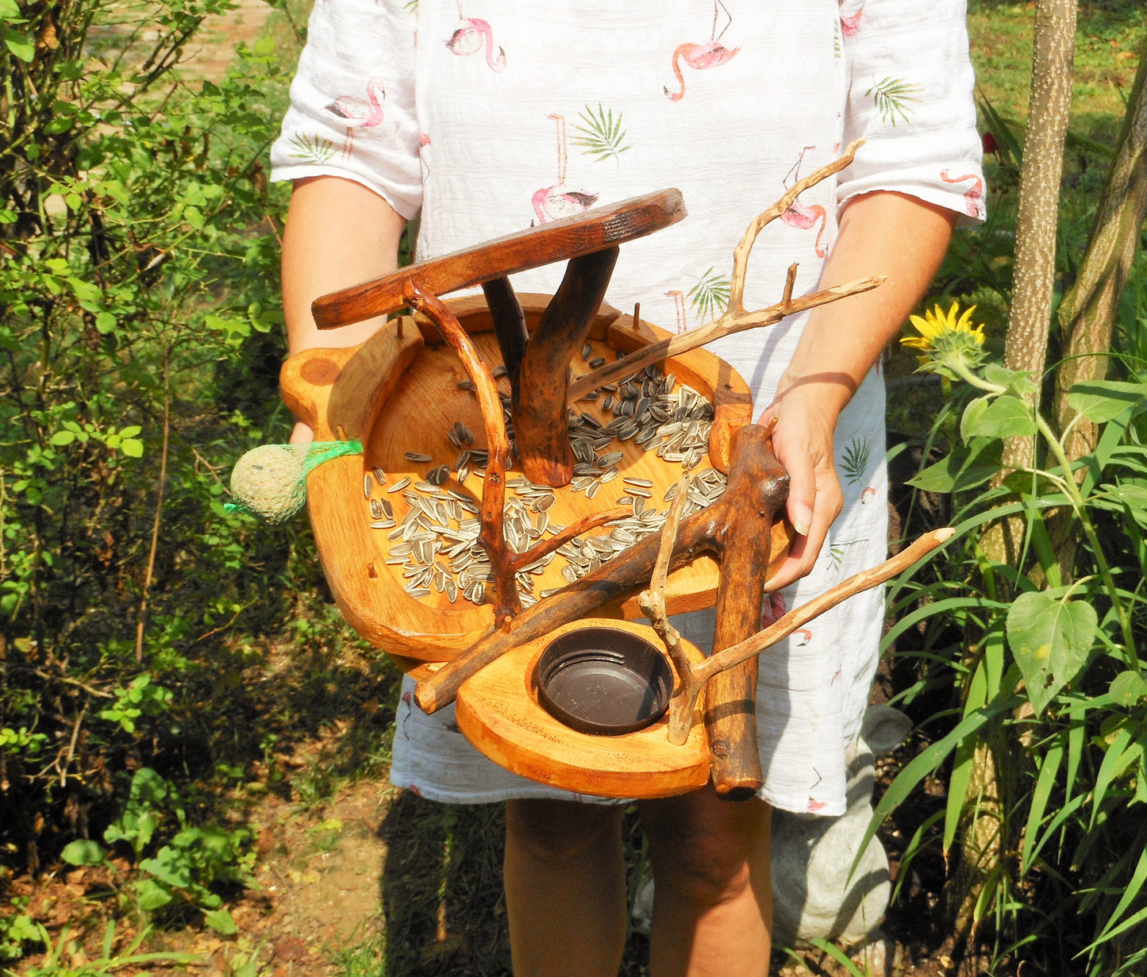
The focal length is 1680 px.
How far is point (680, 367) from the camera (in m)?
1.447
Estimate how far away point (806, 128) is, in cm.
150.1
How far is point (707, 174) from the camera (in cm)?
151.8
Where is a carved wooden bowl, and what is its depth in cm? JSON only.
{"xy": [417, 422], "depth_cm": 141.3}
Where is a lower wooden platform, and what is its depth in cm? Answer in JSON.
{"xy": [567, 749], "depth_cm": 112.3}
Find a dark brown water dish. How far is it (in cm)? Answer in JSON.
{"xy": [603, 681], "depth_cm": 119.4}
